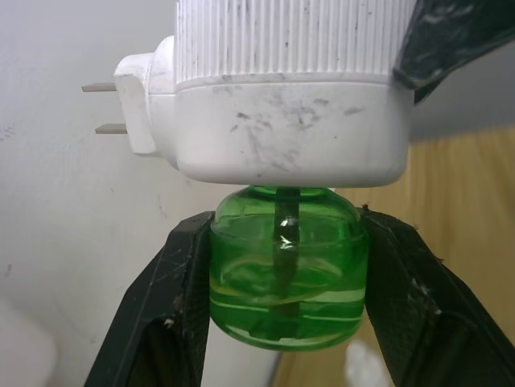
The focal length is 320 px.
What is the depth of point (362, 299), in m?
0.08
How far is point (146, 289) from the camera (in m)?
0.06
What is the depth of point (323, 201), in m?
0.08
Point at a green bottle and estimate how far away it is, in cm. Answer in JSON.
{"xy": [290, 246], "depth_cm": 7.2}
